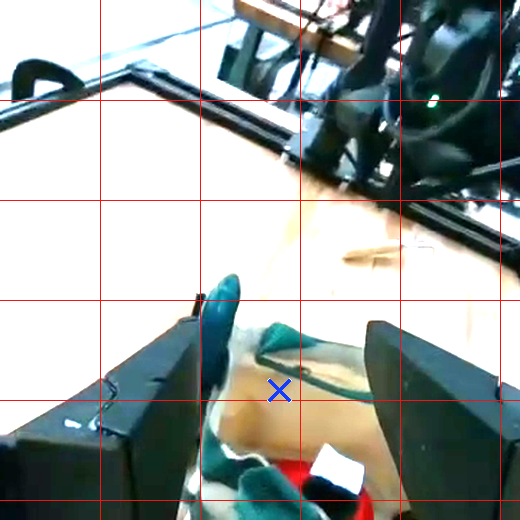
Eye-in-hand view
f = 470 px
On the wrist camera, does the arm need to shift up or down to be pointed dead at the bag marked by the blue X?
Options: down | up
down
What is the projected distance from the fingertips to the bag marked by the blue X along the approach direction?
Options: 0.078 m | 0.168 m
0.168 m
